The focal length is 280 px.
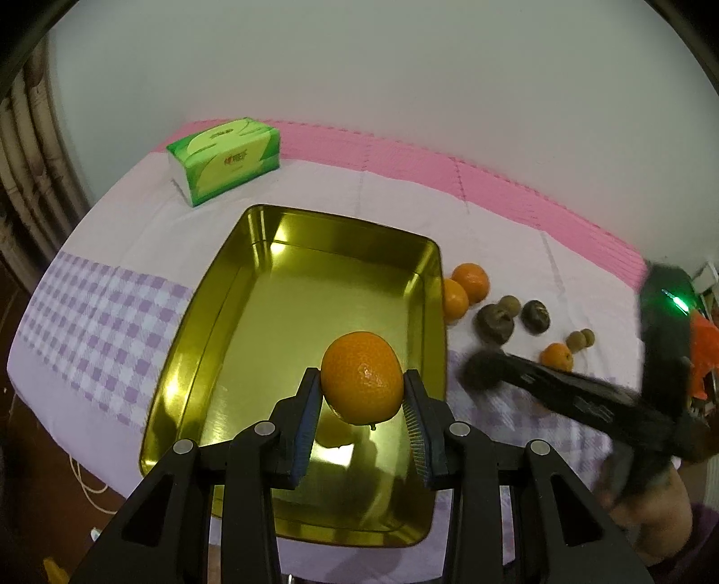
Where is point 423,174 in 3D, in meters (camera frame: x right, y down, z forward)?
(0.098, -0.204, 0.389)

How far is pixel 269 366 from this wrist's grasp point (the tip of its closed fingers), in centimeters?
9.7

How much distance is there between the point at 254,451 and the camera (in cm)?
6.5

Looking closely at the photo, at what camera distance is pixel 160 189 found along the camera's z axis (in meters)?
0.29

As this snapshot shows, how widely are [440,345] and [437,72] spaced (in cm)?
43.8

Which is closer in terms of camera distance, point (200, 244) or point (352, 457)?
point (352, 457)

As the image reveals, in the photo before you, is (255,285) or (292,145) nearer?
(255,285)

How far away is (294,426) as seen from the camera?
7.9cm

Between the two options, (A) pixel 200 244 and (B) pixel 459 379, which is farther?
(A) pixel 200 244

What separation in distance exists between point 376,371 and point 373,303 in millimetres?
142

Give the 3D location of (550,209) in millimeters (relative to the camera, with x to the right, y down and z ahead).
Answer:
(381, -191, 433)

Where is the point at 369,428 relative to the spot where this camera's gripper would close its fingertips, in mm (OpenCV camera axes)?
(7, 55, 56)

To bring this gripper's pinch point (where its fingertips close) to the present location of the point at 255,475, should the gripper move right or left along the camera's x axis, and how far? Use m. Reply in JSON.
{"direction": "left", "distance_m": 0.026}

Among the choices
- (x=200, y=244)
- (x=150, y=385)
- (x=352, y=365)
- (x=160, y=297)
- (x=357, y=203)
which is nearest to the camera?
(x=352, y=365)

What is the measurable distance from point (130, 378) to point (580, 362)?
46.5cm

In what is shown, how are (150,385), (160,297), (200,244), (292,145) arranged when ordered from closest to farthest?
(150,385) < (160,297) < (200,244) < (292,145)

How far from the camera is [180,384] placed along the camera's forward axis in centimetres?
15.3

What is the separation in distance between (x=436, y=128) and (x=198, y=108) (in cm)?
49.1

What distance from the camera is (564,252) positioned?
0.36 meters

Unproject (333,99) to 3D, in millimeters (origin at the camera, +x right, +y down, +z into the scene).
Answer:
(-48, -366, 390)

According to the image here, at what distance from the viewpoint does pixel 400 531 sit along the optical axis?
0.14 meters

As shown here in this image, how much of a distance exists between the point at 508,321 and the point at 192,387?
0.902 feet

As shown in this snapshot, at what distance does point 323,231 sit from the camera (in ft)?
0.79

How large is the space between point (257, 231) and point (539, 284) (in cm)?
33.8

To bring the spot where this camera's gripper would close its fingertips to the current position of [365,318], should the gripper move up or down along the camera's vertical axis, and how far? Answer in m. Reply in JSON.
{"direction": "up", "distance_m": 0.023}

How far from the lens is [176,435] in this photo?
144mm

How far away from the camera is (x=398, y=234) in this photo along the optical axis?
232 millimetres
